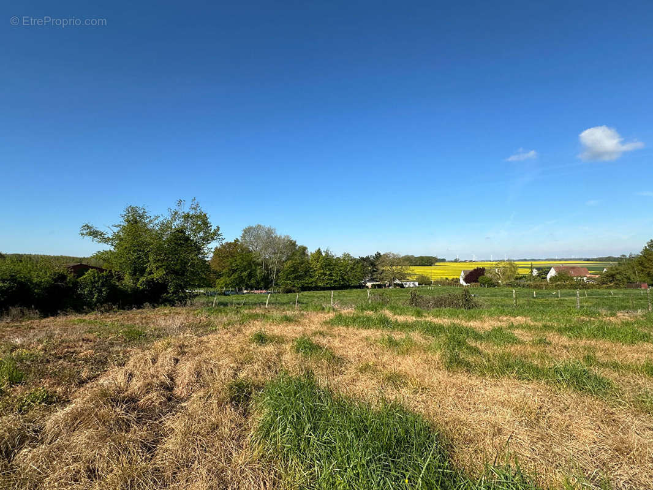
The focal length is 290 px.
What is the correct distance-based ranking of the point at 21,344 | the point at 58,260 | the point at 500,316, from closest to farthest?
1. the point at 21,344
2. the point at 500,316
3. the point at 58,260

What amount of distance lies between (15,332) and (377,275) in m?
63.5

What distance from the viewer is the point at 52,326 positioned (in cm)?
1116

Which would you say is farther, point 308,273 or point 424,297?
point 308,273

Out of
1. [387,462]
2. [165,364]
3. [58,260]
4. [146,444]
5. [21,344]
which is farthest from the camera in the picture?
[58,260]

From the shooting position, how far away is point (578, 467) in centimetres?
307

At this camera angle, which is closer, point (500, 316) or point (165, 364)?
point (165, 364)

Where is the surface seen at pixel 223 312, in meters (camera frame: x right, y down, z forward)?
(-5.48, 3.58, 15.74)

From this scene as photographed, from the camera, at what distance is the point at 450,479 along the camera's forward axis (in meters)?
2.75

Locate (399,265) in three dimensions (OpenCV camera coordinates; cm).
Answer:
(1592, 450, 6462)

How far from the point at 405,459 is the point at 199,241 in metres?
23.4

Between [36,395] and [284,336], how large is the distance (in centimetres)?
588

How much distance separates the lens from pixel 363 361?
264 inches

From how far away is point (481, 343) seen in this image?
28.0 feet

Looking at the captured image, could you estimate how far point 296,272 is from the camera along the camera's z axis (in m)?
56.1

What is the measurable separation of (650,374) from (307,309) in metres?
13.7

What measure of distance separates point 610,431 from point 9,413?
8.06 metres

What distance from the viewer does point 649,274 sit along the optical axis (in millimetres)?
48250

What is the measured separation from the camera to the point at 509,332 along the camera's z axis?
33.2 feet

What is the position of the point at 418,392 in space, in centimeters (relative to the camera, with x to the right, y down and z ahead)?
(153, 246, 489)

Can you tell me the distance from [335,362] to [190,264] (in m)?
18.3

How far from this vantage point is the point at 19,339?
8398mm

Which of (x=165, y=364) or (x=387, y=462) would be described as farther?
(x=165, y=364)
